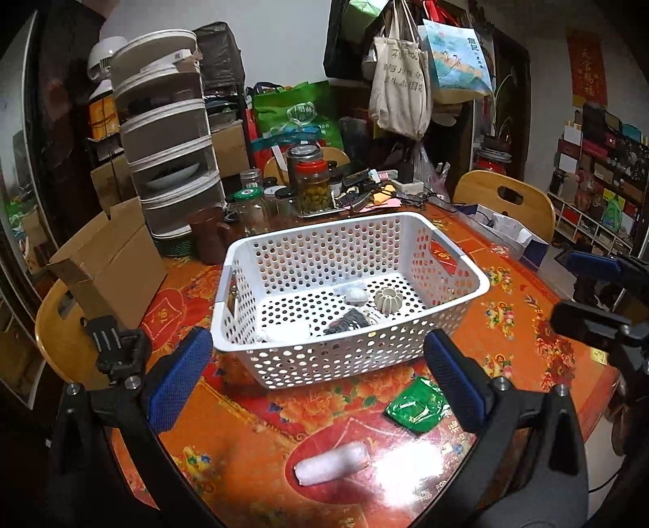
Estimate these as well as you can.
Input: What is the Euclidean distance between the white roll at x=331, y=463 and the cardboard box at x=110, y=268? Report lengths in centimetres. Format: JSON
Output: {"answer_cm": 45.0}
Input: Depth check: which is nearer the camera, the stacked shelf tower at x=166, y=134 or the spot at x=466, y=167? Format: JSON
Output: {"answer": "stacked shelf tower at x=166, y=134"}
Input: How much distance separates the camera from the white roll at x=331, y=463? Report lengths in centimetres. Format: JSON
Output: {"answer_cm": 19.1}
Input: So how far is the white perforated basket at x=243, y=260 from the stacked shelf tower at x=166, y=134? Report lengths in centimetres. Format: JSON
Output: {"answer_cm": 36.4}
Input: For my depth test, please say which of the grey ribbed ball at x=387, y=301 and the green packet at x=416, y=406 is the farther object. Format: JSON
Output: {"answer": "grey ribbed ball"}
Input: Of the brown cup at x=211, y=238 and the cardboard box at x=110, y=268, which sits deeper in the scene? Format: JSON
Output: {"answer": "brown cup"}
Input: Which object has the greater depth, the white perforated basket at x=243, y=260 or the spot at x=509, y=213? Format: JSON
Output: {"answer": "spot at x=509, y=213"}
